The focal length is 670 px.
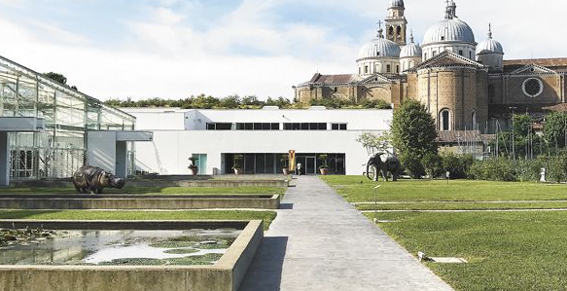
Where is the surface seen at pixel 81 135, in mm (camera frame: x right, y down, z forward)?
(-14195, -679, 47427)

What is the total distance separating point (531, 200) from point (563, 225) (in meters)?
10.1

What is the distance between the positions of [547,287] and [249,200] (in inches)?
556

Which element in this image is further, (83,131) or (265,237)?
(83,131)

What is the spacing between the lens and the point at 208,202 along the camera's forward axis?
22.0 metres

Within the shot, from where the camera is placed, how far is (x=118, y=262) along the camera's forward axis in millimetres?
10404

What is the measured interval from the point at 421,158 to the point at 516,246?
45627 mm

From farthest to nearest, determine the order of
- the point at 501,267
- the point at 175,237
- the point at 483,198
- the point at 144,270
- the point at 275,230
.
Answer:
the point at 483,198 > the point at 275,230 > the point at 175,237 > the point at 501,267 > the point at 144,270

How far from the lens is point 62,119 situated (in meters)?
43.8

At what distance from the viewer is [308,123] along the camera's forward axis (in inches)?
3013

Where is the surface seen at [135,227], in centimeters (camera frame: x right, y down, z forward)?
(-314, 174, 1430)

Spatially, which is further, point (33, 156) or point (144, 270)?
point (33, 156)

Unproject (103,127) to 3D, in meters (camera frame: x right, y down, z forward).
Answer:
(-13.51, -1.31, 50.74)

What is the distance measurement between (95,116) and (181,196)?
93.3ft

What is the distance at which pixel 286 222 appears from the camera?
17997 mm

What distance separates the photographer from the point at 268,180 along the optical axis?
40.3 metres

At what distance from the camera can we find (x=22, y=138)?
40.5 m

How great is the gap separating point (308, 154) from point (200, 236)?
5597 cm

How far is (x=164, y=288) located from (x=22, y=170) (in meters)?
35.2

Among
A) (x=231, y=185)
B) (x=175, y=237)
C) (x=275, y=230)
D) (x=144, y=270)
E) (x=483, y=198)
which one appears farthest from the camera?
(x=231, y=185)

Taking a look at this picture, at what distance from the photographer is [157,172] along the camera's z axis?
67.1 metres

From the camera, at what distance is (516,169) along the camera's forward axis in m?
54.2

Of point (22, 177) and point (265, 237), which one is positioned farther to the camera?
point (22, 177)
